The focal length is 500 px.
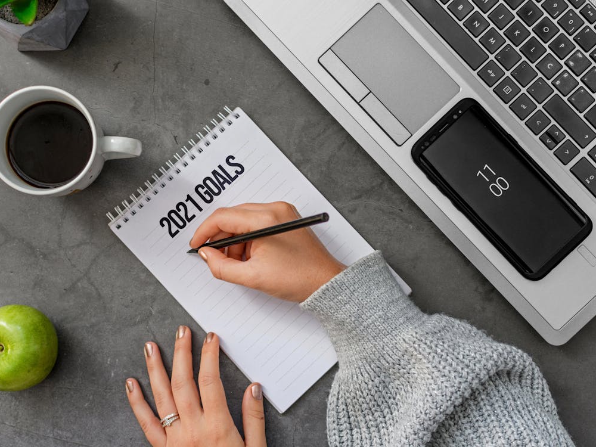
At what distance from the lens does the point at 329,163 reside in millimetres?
675

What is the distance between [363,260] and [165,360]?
300 mm

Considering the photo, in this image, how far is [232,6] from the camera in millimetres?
619

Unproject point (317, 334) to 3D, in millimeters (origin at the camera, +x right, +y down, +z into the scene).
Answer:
(26, 146, 662)

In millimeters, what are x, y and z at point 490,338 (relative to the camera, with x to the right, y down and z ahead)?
(244, 146, 637)

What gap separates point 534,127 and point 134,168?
50cm

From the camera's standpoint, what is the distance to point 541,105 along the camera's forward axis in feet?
1.84

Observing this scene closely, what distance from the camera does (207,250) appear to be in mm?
619

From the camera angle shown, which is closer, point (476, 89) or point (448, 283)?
point (476, 89)

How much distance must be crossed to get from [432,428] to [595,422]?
276mm

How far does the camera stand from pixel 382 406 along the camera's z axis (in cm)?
61

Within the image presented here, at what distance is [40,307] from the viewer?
67 centimetres

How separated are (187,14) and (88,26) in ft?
0.43

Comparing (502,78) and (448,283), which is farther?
(448,283)

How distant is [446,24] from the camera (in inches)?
22.0

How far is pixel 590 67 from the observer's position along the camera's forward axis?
0.55 m

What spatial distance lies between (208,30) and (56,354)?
1.57ft

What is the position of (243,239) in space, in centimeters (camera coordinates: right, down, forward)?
(-6, 2, 57)

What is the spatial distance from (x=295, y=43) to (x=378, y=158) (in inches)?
6.7

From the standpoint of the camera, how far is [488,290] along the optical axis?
2.22 feet
